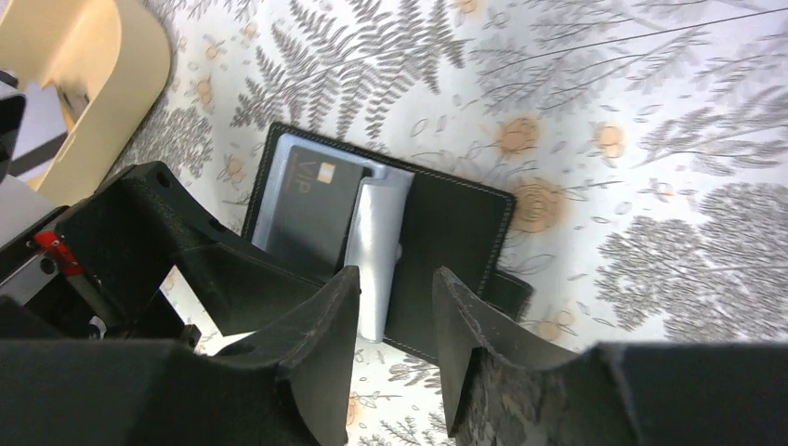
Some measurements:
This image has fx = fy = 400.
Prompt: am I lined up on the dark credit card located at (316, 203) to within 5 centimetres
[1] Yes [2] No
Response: 2

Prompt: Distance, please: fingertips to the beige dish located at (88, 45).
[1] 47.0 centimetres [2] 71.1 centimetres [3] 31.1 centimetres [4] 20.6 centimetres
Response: 3

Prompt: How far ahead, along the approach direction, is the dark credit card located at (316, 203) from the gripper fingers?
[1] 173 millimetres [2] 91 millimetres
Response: 2

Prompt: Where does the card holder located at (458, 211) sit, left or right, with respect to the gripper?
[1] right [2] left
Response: 1

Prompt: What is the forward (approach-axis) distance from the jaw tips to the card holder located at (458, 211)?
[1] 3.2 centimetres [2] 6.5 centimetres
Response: 2

